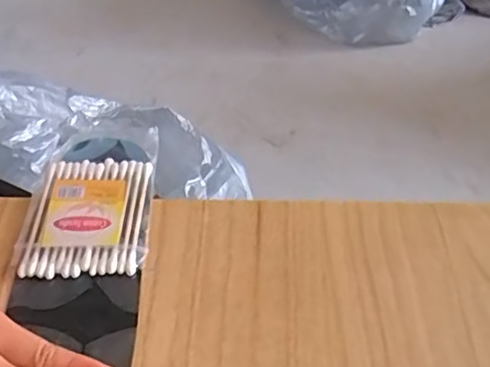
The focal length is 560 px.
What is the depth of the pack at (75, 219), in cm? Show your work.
Edge pixels: (23, 223), (149, 223)
True size ≈ 6.7 cm
Size in the image = 149 - 23 = 126 px
Depth = focal length · true size / size in the image = 560 · 6.7 / 126 = 29.8 cm
